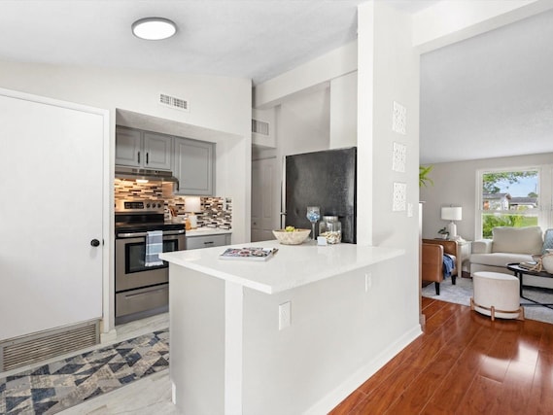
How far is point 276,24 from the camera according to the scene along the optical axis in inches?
98.2

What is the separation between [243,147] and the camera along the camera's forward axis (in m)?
3.88

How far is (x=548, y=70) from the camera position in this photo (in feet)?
10.2

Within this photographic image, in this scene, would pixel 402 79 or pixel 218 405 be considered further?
pixel 402 79

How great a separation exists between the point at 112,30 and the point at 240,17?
905 mm

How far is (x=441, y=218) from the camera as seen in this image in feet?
20.9

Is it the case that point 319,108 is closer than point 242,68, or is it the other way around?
point 242,68

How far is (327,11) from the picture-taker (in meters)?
2.43

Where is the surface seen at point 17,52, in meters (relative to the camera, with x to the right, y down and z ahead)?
(-1.83, -1.09, 2.11)

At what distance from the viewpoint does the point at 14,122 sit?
7.24 feet

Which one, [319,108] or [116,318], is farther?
[319,108]

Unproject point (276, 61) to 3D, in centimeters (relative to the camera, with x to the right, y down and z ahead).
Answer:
(0, -156, 333)

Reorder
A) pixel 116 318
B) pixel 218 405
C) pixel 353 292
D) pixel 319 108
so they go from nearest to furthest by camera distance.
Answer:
pixel 218 405 → pixel 353 292 → pixel 116 318 → pixel 319 108

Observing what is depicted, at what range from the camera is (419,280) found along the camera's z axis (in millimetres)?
3029

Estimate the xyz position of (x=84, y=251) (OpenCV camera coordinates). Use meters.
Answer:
(-1.64, 0.37, 2.57)

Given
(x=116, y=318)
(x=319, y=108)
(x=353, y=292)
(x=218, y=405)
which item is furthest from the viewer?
(x=319, y=108)

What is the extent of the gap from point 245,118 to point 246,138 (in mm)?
246

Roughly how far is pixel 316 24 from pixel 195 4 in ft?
3.51

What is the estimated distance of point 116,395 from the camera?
1.93 metres

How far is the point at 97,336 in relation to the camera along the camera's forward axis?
2648mm

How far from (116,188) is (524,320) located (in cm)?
464

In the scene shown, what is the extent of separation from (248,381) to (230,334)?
22cm

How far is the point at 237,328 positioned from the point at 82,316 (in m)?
1.95
